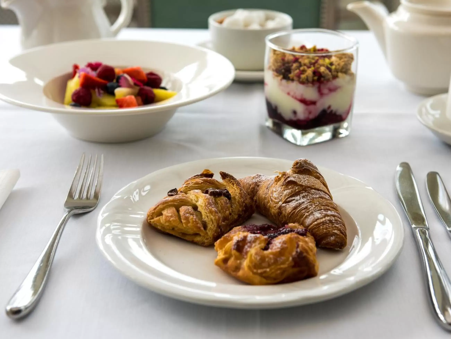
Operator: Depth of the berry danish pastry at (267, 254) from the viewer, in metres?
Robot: Estimated at 0.466 meters.
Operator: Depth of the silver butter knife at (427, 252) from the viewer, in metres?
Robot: Estimated at 0.510 meters.
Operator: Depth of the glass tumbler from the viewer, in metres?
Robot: Estimated at 0.667 meters.
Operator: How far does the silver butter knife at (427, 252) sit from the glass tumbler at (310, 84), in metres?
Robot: I'd say 0.213 meters.
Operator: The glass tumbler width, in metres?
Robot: 0.081 meters or so.
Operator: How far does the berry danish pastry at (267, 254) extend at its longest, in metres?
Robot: Estimated 0.061 meters.
